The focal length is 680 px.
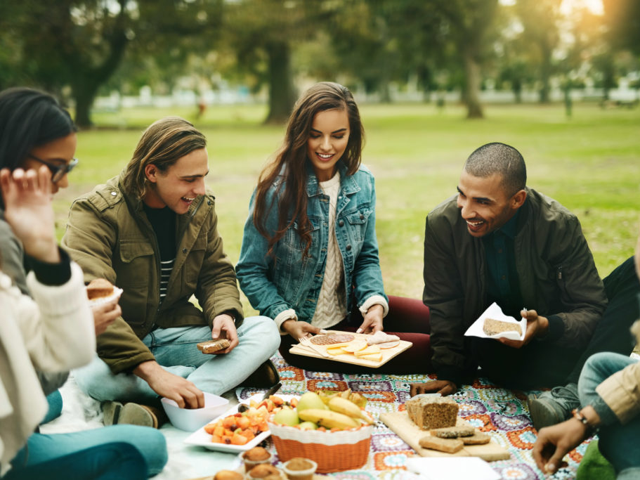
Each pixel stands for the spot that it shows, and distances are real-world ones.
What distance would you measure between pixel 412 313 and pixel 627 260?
1358 millimetres

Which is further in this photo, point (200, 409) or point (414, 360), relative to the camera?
point (414, 360)

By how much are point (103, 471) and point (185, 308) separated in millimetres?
1611

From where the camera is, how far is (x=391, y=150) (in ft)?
61.9

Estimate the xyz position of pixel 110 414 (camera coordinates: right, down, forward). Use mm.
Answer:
(-1067, 892, 3455)

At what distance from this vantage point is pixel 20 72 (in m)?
25.4

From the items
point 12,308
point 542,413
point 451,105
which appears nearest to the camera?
point 12,308

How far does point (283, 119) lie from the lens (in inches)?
1182

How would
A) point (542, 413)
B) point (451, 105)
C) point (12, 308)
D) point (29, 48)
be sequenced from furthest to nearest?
point (451, 105) > point (29, 48) > point (542, 413) > point (12, 308)

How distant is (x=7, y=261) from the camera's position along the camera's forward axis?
234 cm

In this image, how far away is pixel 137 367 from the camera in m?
3.39

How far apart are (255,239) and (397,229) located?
5.02m

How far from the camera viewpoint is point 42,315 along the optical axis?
2284mm

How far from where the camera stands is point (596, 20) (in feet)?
85.6

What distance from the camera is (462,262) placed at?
157 inches

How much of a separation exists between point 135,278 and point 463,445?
1.93m

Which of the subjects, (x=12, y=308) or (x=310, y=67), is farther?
(x=310, y=67)

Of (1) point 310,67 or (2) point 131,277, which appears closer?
(2) point 131,277

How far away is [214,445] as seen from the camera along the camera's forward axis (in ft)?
10.4

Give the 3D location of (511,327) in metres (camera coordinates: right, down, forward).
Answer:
(0.99, 0.46, 3.53)

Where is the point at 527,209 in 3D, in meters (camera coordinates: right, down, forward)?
(1.18, -0.17, 3.88)

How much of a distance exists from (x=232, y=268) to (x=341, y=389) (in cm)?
101

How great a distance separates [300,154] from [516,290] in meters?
1.55
